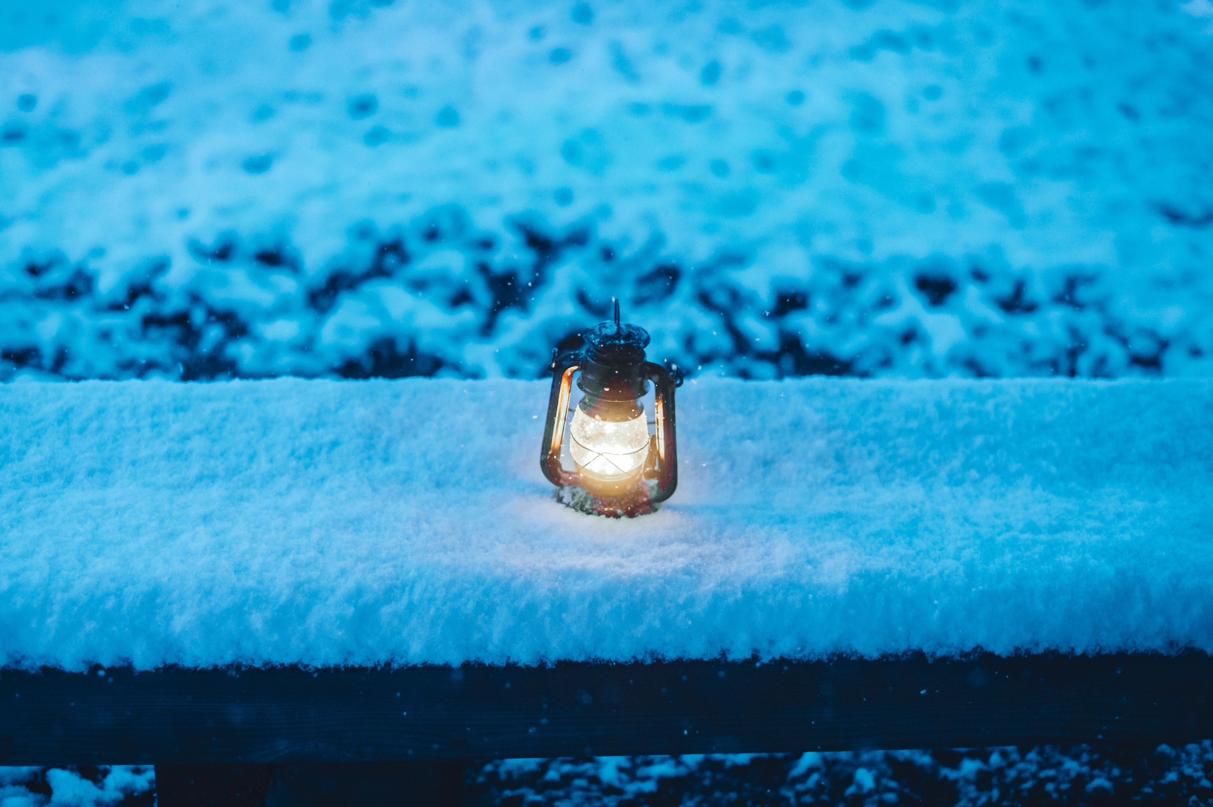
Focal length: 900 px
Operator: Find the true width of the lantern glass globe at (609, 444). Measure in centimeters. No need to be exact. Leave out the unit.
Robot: 8
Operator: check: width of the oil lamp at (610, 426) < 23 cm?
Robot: yes
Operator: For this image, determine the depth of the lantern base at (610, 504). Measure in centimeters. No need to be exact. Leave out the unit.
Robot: 93
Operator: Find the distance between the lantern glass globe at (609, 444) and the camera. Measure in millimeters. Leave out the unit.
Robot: 926
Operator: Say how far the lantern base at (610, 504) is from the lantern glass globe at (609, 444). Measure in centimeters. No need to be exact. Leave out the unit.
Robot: 6
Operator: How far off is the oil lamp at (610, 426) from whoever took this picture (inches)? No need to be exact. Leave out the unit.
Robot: 36
